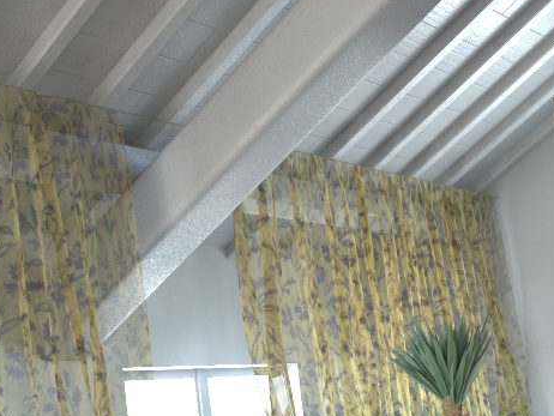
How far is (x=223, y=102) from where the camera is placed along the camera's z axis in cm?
434

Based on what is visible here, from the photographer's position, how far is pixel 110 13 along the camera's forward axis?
4.14 metres

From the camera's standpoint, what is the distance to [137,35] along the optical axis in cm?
431

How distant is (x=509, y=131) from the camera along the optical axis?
261 inches

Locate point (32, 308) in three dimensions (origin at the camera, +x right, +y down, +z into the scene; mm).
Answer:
(-2096, 863, 9000)

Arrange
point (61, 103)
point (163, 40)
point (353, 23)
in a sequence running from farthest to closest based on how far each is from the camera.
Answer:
point (61, 103) > point (163, 40) > point (353, 23)

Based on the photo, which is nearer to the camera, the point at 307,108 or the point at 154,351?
the point at 307,108

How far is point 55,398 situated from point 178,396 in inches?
136

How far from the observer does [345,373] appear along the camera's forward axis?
1621 cm

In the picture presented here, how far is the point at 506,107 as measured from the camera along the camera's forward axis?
6.49m

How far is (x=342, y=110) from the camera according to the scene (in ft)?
18.3

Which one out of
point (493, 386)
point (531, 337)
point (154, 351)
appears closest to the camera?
point (154, 351)

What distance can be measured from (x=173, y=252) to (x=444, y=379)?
1.37m

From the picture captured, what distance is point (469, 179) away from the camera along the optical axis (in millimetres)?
7086

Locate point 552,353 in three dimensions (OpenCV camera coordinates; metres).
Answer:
(1.74, 0.92, 6.82)

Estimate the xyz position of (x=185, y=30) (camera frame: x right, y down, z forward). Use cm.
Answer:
(-38, -73, 444)

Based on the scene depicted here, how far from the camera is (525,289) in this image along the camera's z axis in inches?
275

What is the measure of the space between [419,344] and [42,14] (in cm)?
186

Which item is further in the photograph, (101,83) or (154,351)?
(154,351)

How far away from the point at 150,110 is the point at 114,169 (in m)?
4.70

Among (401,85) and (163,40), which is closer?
(163,40)

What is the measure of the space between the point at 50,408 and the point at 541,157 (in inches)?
183

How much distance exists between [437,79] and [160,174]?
194 cm
